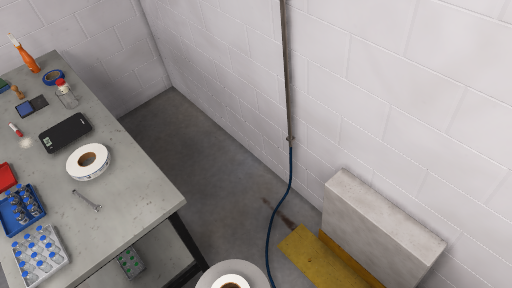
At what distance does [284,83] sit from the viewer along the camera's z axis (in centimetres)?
168.0

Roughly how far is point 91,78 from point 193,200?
49.16 inches

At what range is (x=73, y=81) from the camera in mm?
1927

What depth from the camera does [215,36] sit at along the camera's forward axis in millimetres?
1961

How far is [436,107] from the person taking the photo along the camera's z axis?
42.20 inches

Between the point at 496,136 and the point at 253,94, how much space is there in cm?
127.5

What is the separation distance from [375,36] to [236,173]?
1.605 meters

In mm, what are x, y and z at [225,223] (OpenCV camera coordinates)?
(-199, 519, 2267)

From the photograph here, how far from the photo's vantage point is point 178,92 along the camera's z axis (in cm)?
315.8

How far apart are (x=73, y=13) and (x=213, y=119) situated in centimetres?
122.6

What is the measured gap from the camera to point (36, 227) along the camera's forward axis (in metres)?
1.348

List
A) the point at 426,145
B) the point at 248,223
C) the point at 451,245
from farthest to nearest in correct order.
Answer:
the point at 248,223 > the point at 451,245 > the point at 426,145

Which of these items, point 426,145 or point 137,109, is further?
point 137,109

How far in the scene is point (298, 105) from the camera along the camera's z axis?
1697mm

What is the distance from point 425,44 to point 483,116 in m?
0.257

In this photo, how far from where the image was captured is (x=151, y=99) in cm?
313.8

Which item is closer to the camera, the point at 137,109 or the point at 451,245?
the point at 451,245

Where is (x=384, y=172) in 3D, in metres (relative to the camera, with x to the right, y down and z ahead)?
(0.544, 0.121, 1.470)

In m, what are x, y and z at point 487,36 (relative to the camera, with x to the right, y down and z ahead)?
(0.558, -0.259, 0.837)

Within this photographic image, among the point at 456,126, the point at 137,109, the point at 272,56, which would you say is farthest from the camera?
the point at 137,109

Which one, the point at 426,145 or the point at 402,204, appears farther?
the point at 402,204

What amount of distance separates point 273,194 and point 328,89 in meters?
1.102

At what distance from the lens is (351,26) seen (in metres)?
1.149
